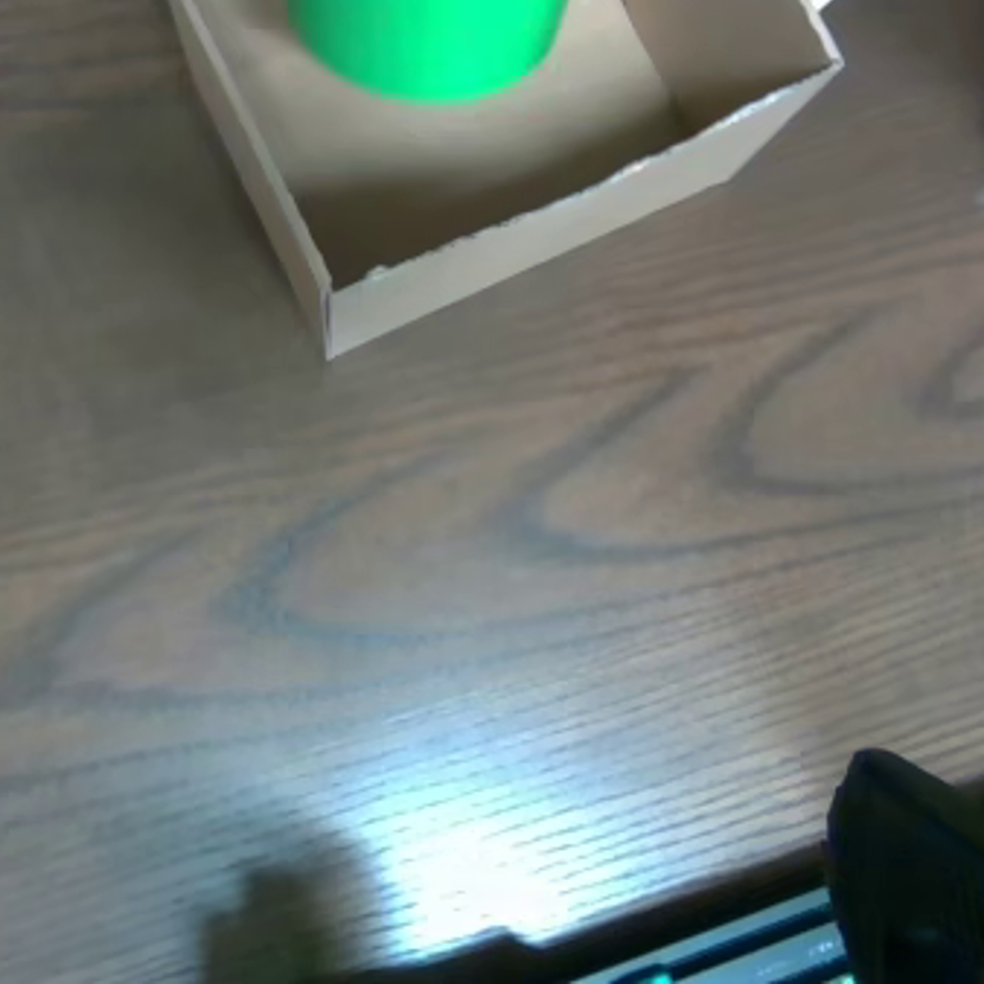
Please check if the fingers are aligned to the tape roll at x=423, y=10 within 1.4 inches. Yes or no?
no
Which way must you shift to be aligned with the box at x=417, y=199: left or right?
right
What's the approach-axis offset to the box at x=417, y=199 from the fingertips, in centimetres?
33.8
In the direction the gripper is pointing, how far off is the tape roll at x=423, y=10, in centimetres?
21.5
